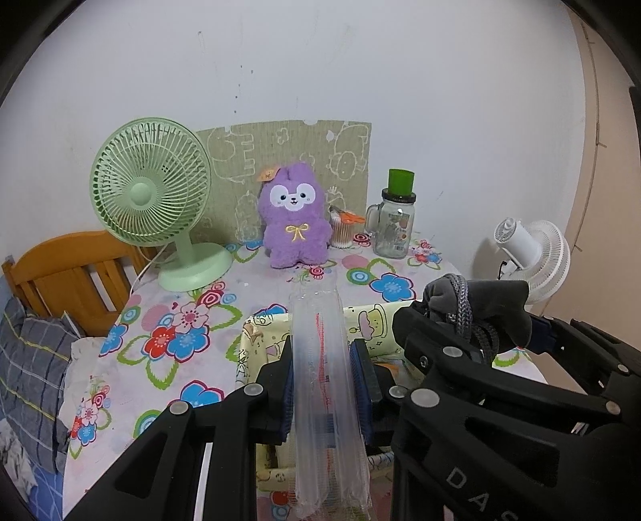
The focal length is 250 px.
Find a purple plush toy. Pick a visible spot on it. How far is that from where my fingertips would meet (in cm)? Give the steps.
Where the fingertips would meet: at (322, 344), depth ≈ 13.1 cm
Purple plush toy: at (292, 199), depth ≈ 45.8 cm
Ahead = object depth - fingertip depth = 45.8 - 13.1 = 32.7 cm
Right of the fingertips ≈ -5.8 cm
Down from the fingertips ≈ -19.0 cm
Total distance = √(ahead² + right² + down²) = √(32.7² + (-5.8)² + (-19.0)²) = 38.3 cm
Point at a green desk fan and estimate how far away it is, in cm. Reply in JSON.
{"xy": [150, 172], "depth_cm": 26.0}
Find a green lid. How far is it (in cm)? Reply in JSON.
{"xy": [401, 180], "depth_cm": 43.0}
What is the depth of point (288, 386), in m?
0.083
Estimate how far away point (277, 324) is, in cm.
23.6
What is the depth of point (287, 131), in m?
0.459
